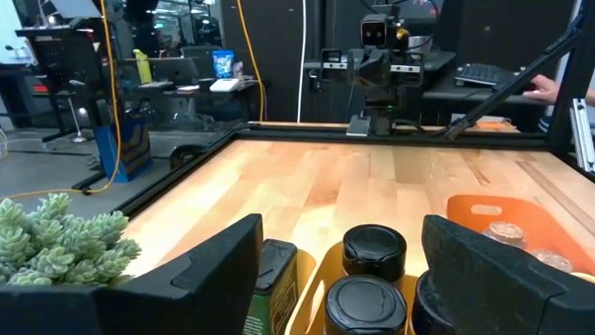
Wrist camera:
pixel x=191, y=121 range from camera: 3.48 m.
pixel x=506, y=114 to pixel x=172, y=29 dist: 3.27 m.
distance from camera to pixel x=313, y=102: 1.36 m.
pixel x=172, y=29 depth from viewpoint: 3.29 m.
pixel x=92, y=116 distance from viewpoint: 2.45 m.
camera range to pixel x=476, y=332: 0.07 m.
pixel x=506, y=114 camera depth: 0.93 m.
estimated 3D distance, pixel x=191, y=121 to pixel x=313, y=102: 2.45 m.
